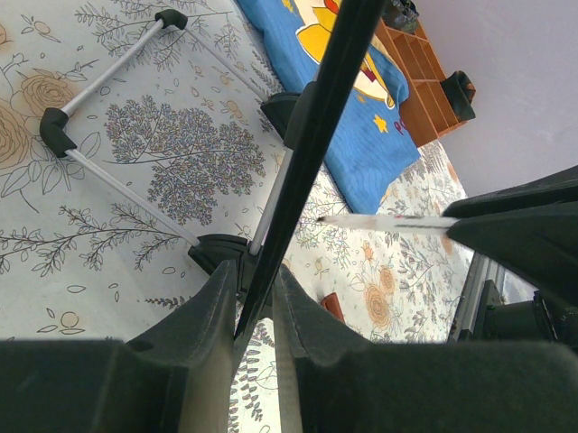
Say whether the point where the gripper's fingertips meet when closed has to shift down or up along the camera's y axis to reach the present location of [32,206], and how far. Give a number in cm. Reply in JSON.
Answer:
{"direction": "up", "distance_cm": 2.5}

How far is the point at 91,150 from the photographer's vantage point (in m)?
0.201

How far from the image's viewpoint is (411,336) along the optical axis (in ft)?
1.307

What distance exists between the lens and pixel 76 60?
0.213 metres

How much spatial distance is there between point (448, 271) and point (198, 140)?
0.418 m

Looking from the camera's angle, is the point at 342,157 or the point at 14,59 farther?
the point at 342,157

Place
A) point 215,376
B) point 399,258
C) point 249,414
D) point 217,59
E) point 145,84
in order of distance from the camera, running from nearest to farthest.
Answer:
point 215,376 → point 249,414 → point 145,84 → point 217,59 → point 399,258

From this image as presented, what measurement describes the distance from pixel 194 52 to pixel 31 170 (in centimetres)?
16.8

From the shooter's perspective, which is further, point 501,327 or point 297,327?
point 501,327

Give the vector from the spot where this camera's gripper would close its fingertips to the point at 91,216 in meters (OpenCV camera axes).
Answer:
(-0.087, -0.020, 0.040)

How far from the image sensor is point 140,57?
0.252m

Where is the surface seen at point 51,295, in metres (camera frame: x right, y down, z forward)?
(-0.104, 0.035, 0.163)

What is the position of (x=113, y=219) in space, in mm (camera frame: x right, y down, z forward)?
(-92, 2, 197)

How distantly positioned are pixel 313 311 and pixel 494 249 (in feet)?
0.515

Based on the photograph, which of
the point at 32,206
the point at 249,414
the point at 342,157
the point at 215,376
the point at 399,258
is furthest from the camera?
the point at 399,258

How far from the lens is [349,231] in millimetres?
379

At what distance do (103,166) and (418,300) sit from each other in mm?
361

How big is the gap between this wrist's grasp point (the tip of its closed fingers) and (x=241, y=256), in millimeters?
79

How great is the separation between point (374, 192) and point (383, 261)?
0.072 metres

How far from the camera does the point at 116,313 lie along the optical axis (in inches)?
7.14

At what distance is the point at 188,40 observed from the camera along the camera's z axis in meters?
0.296

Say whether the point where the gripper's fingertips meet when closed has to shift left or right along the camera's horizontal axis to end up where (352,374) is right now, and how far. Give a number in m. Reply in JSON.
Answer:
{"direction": "right", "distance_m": 0.019}

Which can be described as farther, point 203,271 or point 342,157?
point 342,157

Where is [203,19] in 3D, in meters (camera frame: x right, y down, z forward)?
(-0.072, -0.165, 0.320)

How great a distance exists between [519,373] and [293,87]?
0.370 metres

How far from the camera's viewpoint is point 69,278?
0.560 feet

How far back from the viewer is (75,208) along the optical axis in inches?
7.24
